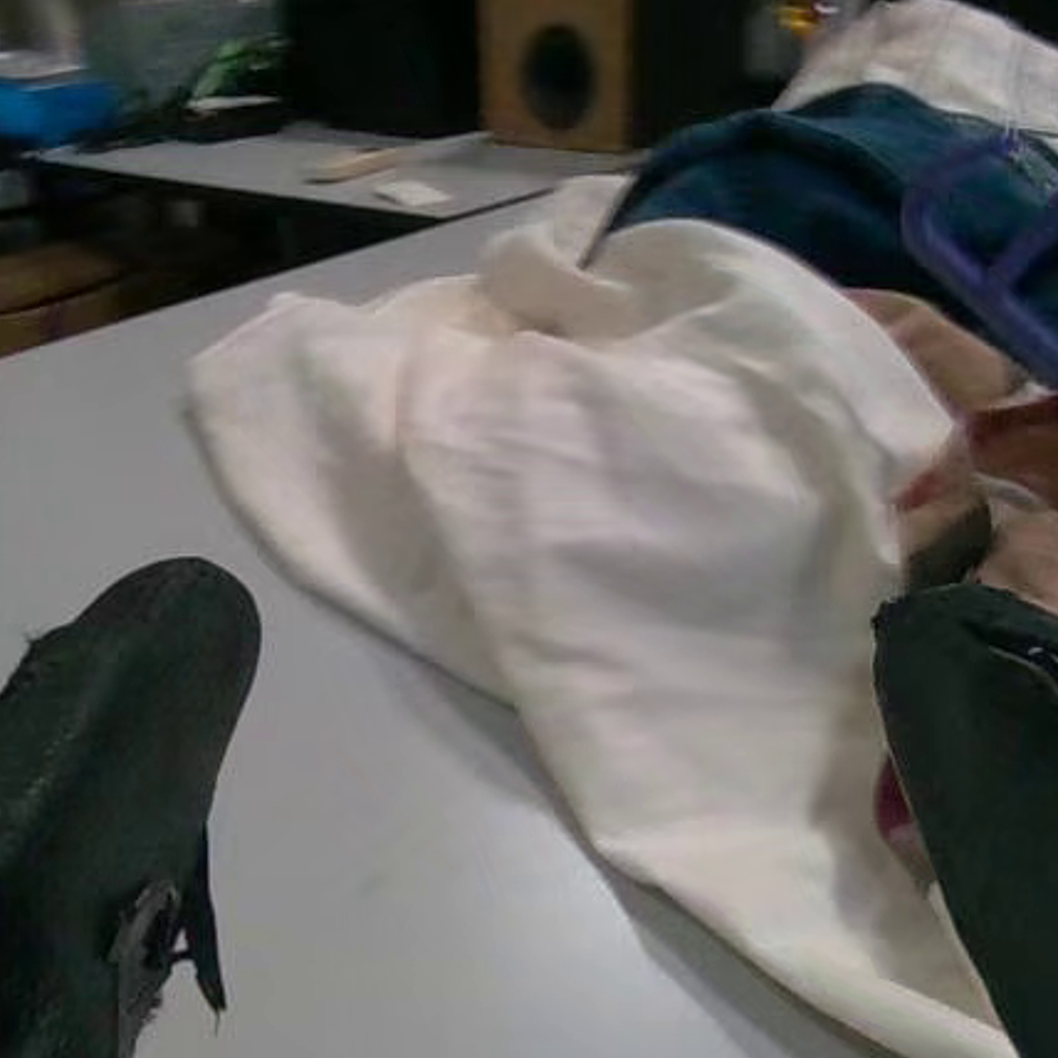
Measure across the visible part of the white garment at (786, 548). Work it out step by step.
Real size ≈ 16.0 cm
Edge pixels: (564, 798), (929, 388)
Size in the image = √((929 - 564)² + (798 - 388)²) = 549 px
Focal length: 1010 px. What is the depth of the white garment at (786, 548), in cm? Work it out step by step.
Distance from the camera = focal length · real size / size in the image = 1010 · 16.0 / 549 = 29.4 cm
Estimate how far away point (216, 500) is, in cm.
45.1
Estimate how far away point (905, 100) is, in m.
0.47
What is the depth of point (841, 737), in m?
0.28
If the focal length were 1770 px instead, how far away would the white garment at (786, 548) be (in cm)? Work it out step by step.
Distance from the camera = focal length · real size / size in the image = 1770 · 16.0 / 549 = 51.6 cm
